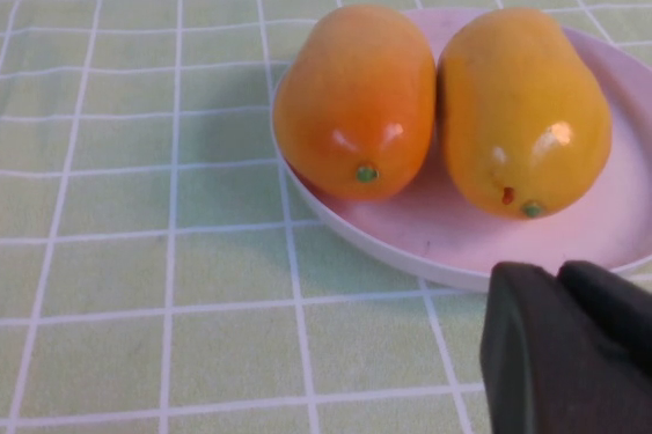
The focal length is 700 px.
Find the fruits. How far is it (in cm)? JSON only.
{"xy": [357, 101], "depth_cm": 25.6}
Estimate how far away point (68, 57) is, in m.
0.389
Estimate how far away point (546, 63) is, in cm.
26.6
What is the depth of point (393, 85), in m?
0.262
